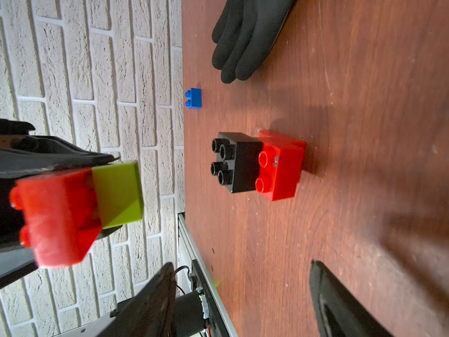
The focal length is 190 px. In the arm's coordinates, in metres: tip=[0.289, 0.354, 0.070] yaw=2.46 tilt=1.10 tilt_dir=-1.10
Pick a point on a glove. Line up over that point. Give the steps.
Glove: at (251, 21)
Where the gripper would land: (324, 244)
Offset right in the picture ≈ -0.059 m
Offset up in the picture ≈ 0.152 m
Picture right, in the arm's axes = (cos(yaw), sin(yaw)) = (cos(2.46), sin(2.46)) = (-0.777, 0.630)
Picture up, in the arm's axes = (-sin(yaw), cos(yaw)) = (-0.630, -0.777)
Move = offset right × picture right + offset up × picture up = -0.059 × (-0.777, 0.630) + 0.152 × (-0.630, -0.777) = (-0.050, -0.155) m
Goal = tip + move = (0.289, 0.354) + (-0.050, -0.155) = (0.239, 0.199) m
Distance to move = √((-0.050)² + (-0.155)²) = 0.163 m
Lined up before moving (within 0.02 m)? 0.163 ≥ 0.02, so no
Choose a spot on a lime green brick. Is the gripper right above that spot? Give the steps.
Lime green brick: at (116, 178)
Where the gripper would land: (324, 244)
Offset right in the picture ≈ -0.058 m
Offset up in the picture ≈ 0.041 m
Picture right, in the arm's axes = (cos(yaw), sin(yaw)) = (cos(2.46), sin(2.46)) = (-0.777, 0.630)
Picture up, in the arm's axes = (-sin(yaw), cos(yaw)) = (-0.630, -0.777)
Move = offset right × picture right + offset up × picture up = -0.058 × (-0.777, 0.630) + 0.041 × (-0.630, -0.777) = (0.019, -0.068) m
Goal = tip + move = (0.289, 0.354) + (0.019, -0.068) = (0.308, 0.286) m
Distance to move = √(0.019² + (-0.068)²) = 0.071 m
Lined up (within 0.02 m)? 0.071 ≥ 0.02, so no
